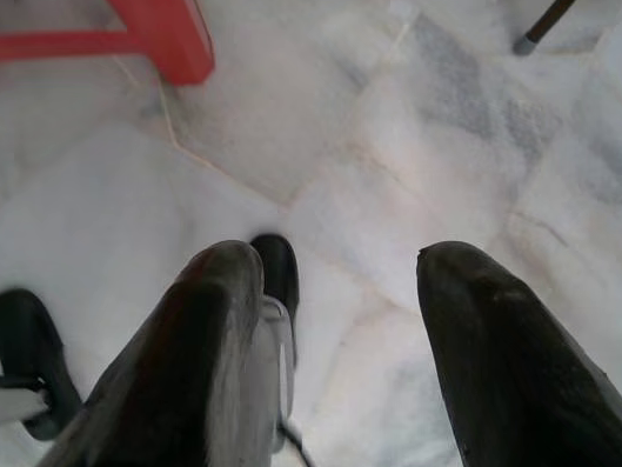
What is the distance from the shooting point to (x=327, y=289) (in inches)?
25.93

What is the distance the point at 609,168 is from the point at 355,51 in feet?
1.397

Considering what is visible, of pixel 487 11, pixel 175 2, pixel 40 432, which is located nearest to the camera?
pixel 175 2

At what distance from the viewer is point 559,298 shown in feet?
2.313

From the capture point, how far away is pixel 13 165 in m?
0.603

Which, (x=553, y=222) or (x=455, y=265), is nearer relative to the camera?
(x=455, y=265)

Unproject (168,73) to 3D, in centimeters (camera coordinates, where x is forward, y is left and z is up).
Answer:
(57.5, 17.5, 19.6)

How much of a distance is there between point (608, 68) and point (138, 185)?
70.8 centimetres

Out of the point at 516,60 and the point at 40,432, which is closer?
the point at 40,432

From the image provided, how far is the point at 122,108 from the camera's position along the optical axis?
615mm

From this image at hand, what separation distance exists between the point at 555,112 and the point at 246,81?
0.456 meters

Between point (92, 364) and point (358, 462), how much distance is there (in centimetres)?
39.2

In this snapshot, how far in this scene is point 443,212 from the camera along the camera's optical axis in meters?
0.677

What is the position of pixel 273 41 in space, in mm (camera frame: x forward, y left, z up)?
(637, 52, 261)

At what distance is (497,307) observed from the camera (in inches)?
2.76

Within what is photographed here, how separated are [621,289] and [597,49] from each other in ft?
1.201

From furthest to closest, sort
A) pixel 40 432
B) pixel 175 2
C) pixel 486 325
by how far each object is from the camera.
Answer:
1. pixel 40 432
2. pixel 175 2
3. pixel 486 325

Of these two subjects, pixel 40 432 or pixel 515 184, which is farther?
pixel 515 184

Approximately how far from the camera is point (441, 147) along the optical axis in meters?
0.673

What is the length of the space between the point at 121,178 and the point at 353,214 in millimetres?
314

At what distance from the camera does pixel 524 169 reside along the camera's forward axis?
691 mm

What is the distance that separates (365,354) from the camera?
0.669m

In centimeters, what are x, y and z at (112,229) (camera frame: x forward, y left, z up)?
(62.1, 26.3, 0.5)
